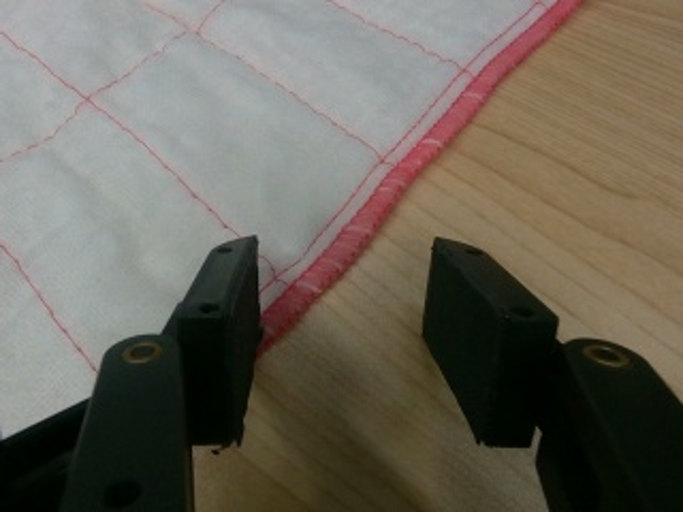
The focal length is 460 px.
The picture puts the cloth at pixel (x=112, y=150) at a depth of one hundred thirty-three millimetres.
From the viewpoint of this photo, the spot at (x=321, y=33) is one hundred sixty-two millimetres away.
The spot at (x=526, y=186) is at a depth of one hundred thirty-seven millimetres.
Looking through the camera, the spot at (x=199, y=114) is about one hundred forty-two millimetres away.
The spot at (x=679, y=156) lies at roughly one hundred forty-six millimetres from the camera.
